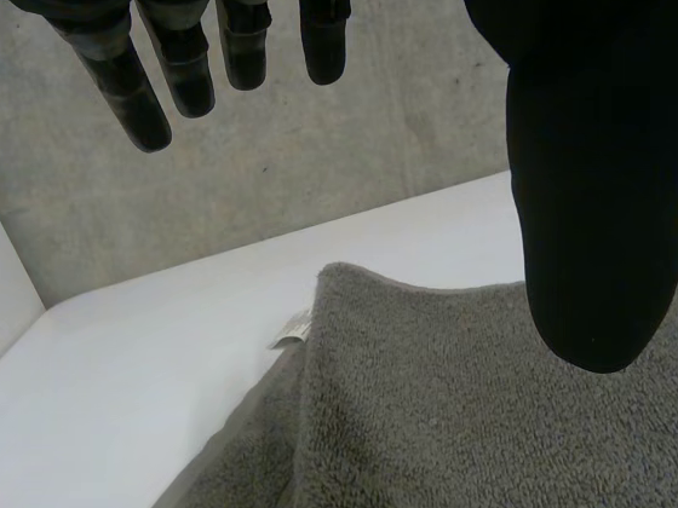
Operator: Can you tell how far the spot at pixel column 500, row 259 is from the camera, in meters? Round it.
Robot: About 0.46 m.
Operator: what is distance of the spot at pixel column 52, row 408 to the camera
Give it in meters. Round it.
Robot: About 0.40 m.
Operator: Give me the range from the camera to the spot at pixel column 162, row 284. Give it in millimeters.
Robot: About 638 mm.
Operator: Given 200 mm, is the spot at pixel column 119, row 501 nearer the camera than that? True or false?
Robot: False.
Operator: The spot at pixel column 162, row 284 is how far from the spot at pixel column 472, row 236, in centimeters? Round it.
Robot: About 41 cm.
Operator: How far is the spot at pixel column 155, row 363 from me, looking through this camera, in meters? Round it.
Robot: About 0.43 m.
